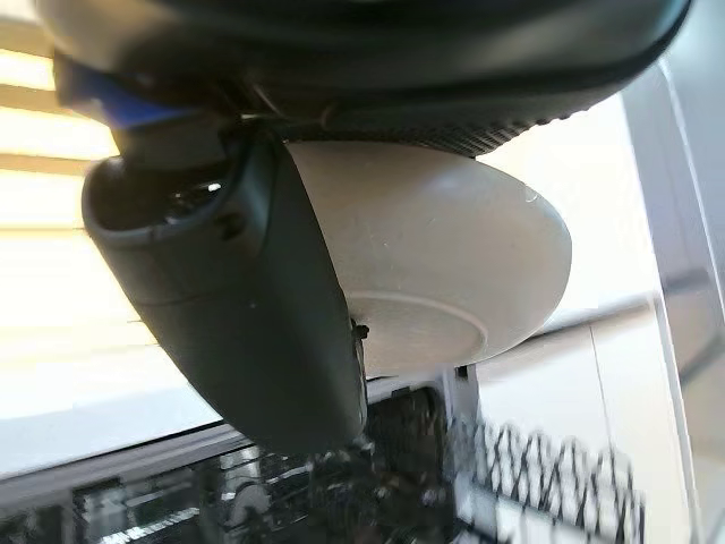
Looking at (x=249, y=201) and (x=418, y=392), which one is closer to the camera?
(x=249, y=201)

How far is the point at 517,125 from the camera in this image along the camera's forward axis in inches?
2.47

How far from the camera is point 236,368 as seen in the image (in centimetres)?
6.3

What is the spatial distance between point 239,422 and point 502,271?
0.09 metres

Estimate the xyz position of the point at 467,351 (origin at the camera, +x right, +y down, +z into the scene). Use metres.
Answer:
(0.047, 0.030, 0.149)

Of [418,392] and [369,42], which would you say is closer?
[369,42]

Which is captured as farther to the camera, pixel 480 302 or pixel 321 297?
pixel 480 302

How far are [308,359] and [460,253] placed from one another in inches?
2.26

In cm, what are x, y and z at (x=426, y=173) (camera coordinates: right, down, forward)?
(1.7, -2.8, 8.7)

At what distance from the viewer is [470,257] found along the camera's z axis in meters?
0.10

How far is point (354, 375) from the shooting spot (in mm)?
79

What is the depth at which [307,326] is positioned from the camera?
61 mm

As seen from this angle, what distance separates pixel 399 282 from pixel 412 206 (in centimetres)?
2.4

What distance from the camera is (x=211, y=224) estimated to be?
1.80 inches

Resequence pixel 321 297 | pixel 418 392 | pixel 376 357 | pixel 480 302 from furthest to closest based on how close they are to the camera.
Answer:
pixel 418 392
pixel 376 357
pixel 480 302
pixel 321 297

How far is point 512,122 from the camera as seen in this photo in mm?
62

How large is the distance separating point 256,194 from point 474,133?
45 millimetres

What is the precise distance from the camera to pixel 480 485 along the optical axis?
522 mm

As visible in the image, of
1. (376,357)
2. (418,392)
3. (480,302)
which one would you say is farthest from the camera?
(418,392)

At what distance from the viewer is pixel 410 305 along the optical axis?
0.11 meters

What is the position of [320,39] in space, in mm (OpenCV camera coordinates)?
(-4, -28, 39)

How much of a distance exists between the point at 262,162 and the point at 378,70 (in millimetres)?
20

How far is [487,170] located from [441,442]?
1.630ft
